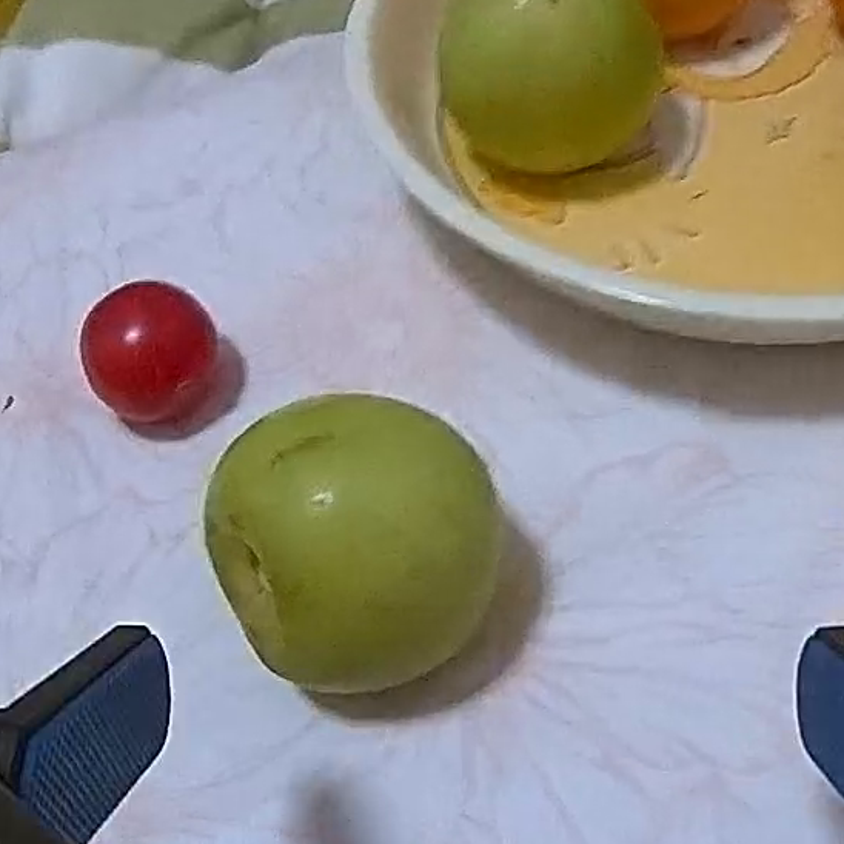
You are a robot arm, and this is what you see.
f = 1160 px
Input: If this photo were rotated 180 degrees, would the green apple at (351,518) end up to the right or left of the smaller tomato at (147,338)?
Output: Left
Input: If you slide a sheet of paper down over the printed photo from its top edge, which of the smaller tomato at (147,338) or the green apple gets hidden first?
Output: The smaller tomato
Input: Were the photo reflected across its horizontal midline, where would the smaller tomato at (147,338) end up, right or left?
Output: Left
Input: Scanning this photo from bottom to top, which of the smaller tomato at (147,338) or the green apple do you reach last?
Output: The smaller tomato
